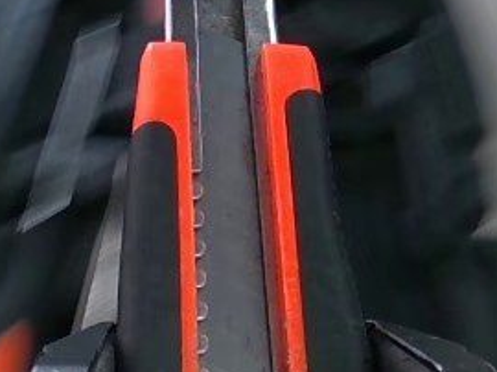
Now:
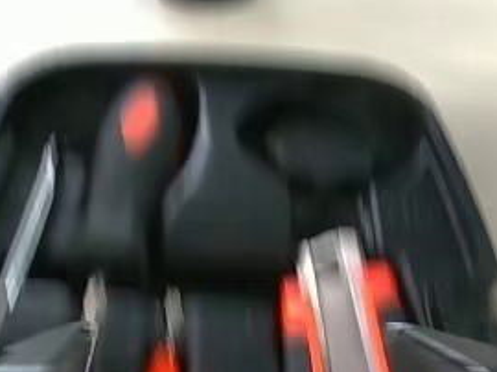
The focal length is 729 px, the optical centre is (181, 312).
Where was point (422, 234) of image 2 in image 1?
[425, 81]
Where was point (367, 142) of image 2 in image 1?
[382, 3]
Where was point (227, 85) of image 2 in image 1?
out of view
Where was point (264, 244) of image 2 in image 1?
hidden
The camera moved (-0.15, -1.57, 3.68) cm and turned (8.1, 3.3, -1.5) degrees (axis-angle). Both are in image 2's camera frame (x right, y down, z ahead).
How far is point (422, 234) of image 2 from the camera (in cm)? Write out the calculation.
In image 1: (425, 81)
Lens distortion: small
Without the rotation = (425, 81) rotated by (-8.1, -3.3, 1.5) degrees = (376, 199)
Disparity in x = 376 - 422 = -46 px
Pixels from centre = 376 - 181 = 195 px
Depth = (focal length * move right - pixels from centre * move ahead) / disparity = (729 * (-0.15) - 195 * 3.68) / (-46) = (-109.35 - 717.6) / (-46) = -826.95 / (-46) = 18.0 cm
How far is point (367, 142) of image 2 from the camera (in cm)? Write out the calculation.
In image 1: (382, 3)
Lens distortion: too large to triangulate
Estimated depth ≈ 23.1 cm
